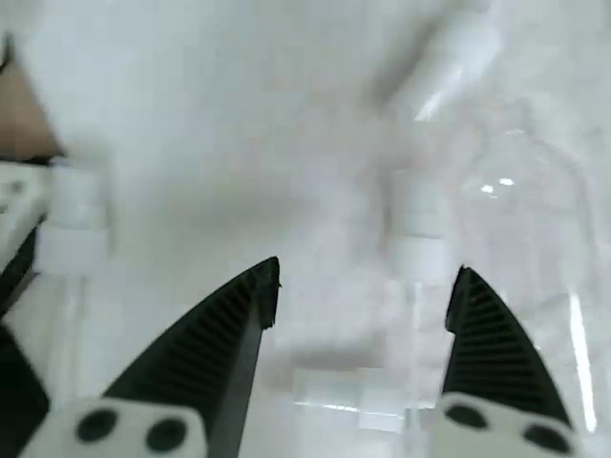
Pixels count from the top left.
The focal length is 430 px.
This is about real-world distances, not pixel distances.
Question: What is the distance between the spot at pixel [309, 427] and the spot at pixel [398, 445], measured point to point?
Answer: 38 millimeters

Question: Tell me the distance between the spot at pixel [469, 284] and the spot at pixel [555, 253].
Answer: 90 millimeters

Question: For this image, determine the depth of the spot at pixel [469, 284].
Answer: 119 millimeters

